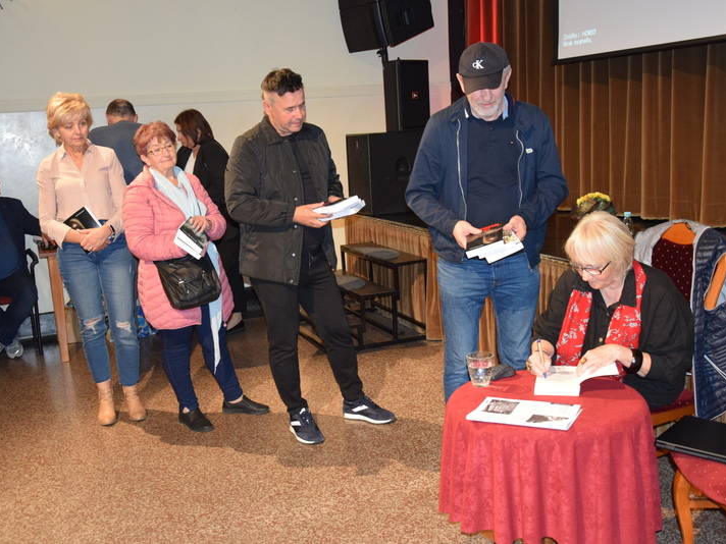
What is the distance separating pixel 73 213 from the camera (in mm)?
3386

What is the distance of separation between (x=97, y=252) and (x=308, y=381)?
1.36 m

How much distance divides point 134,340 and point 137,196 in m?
0.85

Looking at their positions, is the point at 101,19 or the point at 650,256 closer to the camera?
the point at 650,256

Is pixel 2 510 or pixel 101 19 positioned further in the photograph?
pixel 101 19

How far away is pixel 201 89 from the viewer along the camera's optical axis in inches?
233

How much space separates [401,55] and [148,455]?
14.2 ft

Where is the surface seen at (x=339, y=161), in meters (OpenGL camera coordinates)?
(-0.21, 0.96, -6.42)

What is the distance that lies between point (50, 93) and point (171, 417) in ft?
10.2

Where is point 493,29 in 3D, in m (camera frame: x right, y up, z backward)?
(1.08, 2.03, -6.15)

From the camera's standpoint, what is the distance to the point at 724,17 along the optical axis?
400 centimetres

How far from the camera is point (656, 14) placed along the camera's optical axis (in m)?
4.40

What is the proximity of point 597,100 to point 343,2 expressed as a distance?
2.21m

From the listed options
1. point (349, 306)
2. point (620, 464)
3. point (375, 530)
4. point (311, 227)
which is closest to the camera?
point (620, 464)

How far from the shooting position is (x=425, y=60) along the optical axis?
588 cm

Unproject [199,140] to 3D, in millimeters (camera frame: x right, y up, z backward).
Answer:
(-1043, 842, -4691)

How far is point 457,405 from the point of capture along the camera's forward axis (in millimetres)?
2098

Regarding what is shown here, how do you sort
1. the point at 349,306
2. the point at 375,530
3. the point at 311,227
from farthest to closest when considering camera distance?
the point at 349,306 → the point at 311,227 → the point at 375,530

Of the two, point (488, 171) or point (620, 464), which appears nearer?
point (620, 464)

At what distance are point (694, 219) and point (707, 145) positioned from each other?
1.56ft

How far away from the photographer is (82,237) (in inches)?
130

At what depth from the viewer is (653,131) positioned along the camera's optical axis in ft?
15.8

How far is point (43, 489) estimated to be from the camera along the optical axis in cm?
304
